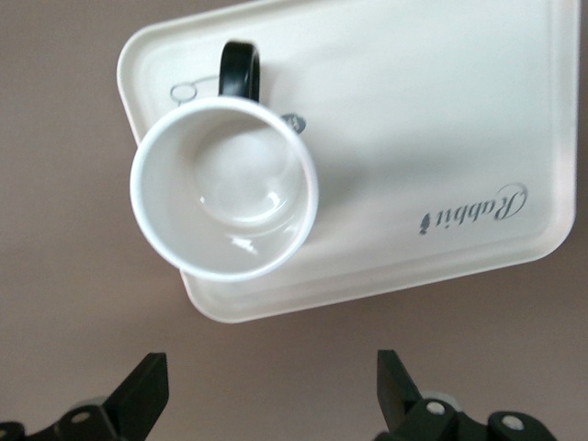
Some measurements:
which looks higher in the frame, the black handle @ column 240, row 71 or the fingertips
the black handle @ column 240, row 71
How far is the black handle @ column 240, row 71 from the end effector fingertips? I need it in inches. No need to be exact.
6 inches
